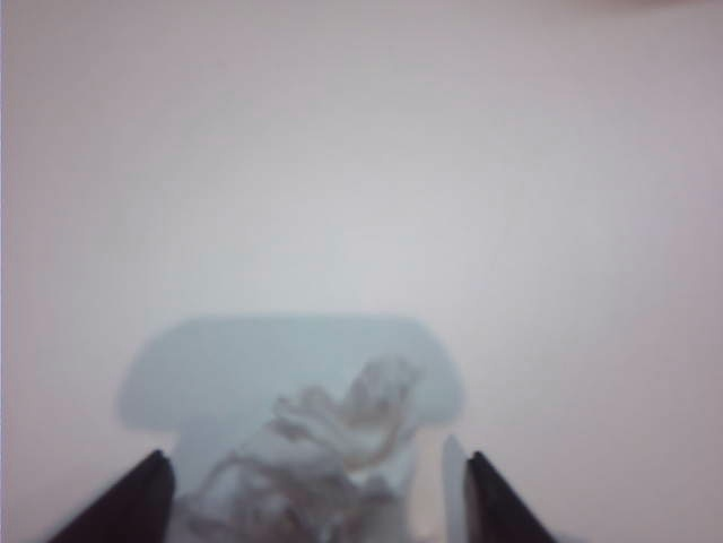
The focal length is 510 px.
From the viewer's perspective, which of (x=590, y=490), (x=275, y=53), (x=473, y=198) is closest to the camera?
(x=590, y=490)

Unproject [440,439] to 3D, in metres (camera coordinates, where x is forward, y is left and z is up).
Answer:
(0.129, -0.018, -0.042)

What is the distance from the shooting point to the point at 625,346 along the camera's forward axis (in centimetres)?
14.4

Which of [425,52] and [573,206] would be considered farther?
[425,52]

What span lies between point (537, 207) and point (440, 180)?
1.24 inches

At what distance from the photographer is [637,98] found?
7.30 inches

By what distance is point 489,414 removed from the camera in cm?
13.3

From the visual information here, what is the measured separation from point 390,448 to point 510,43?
0.501 ft

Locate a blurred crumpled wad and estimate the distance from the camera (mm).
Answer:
[340,425], 123 mm

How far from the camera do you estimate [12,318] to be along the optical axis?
13.4cm

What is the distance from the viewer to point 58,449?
0.121 meters

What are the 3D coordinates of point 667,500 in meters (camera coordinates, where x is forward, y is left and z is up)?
(0.127, -0.074, -0.057)

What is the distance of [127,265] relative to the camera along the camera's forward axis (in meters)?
0.143

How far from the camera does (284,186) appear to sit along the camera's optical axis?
0.158m

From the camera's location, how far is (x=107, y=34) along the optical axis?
0.180m

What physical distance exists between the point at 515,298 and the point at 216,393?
86 mm

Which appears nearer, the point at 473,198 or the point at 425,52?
the point at 473,198
